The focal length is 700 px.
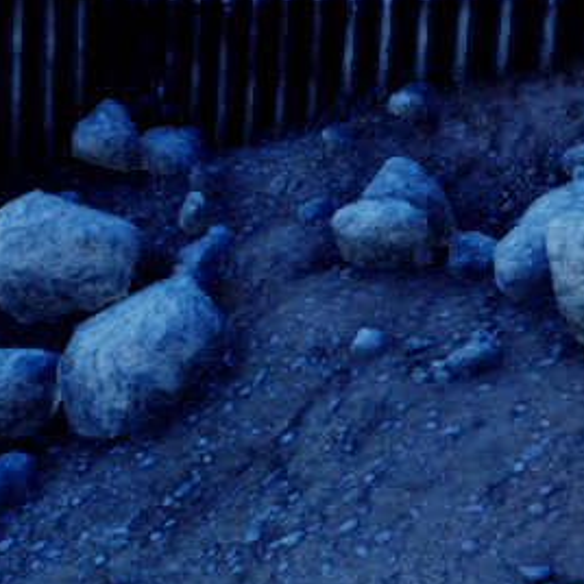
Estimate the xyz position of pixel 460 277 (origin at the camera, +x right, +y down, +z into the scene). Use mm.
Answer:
(1334, -134, 5461)

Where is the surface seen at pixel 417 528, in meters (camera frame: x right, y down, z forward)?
(0.52, 0.93, 3.06)

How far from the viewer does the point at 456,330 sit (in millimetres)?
4536

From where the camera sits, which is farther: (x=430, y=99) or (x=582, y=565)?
(x=430, y=99)

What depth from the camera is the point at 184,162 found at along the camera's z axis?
903 centimetres

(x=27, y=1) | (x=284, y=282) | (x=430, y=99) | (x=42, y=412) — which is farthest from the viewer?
(x=27, y=1)

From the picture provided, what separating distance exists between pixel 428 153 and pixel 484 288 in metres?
2.74

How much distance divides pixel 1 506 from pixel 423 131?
5.30 metres

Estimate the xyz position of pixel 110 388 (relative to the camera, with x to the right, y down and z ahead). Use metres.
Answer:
(-1.25, 0.62, 5.19)

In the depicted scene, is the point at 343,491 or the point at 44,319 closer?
the point at 343,491

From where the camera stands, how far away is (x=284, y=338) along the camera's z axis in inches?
206

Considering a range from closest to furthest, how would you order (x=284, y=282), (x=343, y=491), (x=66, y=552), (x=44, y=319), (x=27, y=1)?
(x=343, y=491), (x=66, y=552), (x=284, y=282), (x=44, y=319), (x=27, y=1)

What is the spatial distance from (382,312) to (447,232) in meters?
1.39

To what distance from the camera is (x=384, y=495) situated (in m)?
3.32

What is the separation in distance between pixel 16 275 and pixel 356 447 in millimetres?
4213

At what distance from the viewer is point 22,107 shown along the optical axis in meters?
9.07

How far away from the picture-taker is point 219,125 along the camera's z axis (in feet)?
32.2

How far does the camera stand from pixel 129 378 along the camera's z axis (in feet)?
16.6

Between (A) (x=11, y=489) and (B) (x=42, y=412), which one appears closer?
(A) (x=11, y=489)

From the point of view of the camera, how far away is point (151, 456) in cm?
475

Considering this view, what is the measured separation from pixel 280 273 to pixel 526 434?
129 inches

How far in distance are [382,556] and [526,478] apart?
67 cm

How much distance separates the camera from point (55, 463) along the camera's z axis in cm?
523
